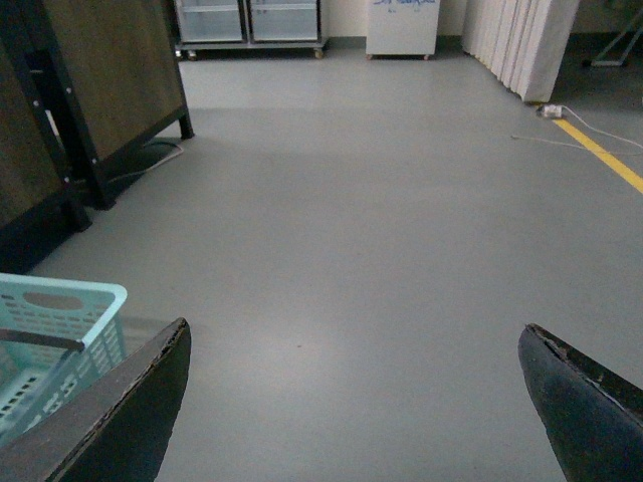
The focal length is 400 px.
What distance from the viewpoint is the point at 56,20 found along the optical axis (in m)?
1.030

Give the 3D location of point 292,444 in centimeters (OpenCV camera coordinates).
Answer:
(-4.6, 31.3, 62.7)

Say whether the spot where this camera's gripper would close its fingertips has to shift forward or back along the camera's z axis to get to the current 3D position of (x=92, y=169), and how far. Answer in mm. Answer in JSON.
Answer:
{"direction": "forward", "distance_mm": 1089}

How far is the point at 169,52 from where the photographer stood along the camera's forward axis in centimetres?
160.1

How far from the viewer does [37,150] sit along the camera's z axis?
1.001m

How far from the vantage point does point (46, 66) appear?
1.022 m

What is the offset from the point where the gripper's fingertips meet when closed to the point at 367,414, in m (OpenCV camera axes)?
(0.068, 0.259, 0.566)

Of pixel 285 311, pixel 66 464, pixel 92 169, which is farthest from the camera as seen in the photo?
pixel 92 169

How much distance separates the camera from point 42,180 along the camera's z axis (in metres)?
1.022

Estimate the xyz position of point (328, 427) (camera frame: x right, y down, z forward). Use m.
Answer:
(0.010, 0.296, 0.649)

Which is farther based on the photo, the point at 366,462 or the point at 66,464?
the point at 366,462

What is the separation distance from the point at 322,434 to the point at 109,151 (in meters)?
1.096

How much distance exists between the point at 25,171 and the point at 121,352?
2.065ft

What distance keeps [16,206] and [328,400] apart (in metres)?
0.869

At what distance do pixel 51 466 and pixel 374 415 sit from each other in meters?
0.670

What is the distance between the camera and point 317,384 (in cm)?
71.7

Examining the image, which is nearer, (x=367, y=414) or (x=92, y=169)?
(x=367, y=414)

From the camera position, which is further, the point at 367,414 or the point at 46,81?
the point at 46,81

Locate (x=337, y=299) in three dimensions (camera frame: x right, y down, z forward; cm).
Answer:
(3.4, 12.1, 90.1)

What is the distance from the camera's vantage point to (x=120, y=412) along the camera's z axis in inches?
2.73

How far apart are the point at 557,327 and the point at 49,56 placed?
4.448 feet

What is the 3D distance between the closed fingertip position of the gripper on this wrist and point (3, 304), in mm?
774

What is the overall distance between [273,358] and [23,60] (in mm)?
920

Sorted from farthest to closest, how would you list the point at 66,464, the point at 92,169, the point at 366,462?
the point at 92,169 > the point at 366,462 > the point at 66,464

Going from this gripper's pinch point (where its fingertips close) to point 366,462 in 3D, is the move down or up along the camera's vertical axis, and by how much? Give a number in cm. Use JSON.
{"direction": "down", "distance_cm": 30.5}

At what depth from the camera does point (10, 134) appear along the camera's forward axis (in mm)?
924

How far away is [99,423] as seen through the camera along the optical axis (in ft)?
0.214
